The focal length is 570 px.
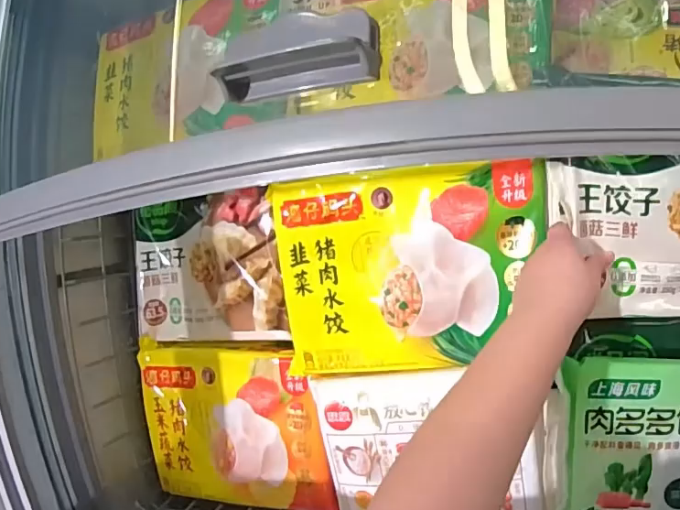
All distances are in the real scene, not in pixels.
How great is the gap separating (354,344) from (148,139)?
1.094 feet

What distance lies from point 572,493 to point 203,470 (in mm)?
466

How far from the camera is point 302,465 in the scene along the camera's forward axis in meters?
0.642

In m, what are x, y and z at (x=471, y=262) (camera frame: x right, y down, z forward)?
(0.122, 0.007, 0.514)

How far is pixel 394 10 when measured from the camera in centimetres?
56.2

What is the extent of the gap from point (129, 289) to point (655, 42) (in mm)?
735

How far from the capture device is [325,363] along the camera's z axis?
58.1 centimetres

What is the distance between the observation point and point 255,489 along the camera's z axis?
0.672 m

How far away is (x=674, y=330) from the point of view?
17.75 inches

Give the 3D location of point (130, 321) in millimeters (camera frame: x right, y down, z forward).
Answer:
(-307, 83, 775)

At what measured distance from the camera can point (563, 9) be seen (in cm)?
55.7

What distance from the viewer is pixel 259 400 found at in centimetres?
65.9

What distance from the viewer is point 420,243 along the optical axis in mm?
528

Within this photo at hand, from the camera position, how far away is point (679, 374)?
15.79 inches

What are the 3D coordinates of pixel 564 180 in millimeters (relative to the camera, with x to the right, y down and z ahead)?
(182, -64, 438)
